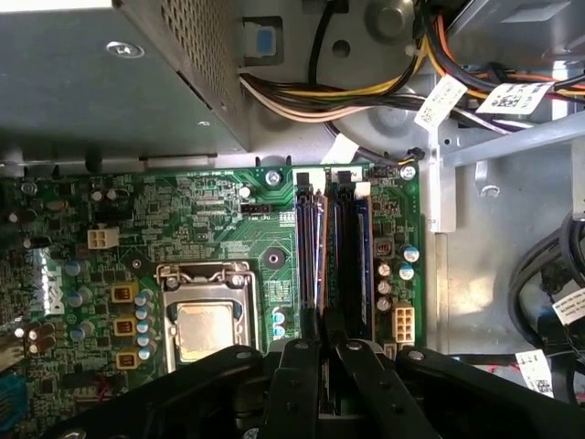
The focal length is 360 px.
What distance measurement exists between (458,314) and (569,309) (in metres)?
0.056

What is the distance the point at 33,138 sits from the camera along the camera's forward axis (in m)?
0.140

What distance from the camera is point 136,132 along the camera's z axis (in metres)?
0.137

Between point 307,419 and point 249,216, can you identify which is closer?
point 307,419

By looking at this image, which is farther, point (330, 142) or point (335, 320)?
point (330, 142)

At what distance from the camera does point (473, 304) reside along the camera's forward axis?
21.6 cm

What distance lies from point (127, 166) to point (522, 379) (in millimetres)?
250

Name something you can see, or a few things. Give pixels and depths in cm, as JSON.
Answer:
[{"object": "green motherboard", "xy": [184, 210], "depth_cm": 19.6}, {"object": "power supply", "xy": [92, 82], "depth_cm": 8.2}, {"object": "processor socket", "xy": [206, 320], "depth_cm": 19.4}]

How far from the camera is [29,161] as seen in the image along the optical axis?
0.643 feet

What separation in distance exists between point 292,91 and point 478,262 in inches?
5.75

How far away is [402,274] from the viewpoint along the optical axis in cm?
18.9

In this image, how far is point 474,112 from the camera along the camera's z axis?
187mm

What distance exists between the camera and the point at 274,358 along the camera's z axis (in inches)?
4.68

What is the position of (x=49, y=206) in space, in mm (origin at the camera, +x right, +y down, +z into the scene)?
(-133, -9, 195)

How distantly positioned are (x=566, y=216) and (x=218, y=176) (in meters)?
0.189

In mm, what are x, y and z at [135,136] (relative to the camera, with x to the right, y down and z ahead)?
(-64, -35, 145)

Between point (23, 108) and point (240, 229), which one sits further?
point (240, 229)

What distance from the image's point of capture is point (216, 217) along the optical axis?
0.642 feet
